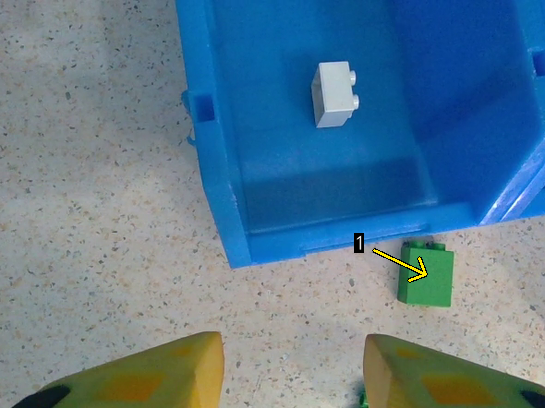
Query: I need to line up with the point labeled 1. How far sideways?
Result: 8.8 cm right or so.
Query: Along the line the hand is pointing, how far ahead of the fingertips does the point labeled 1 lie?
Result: About 13.3 cm along the axis.
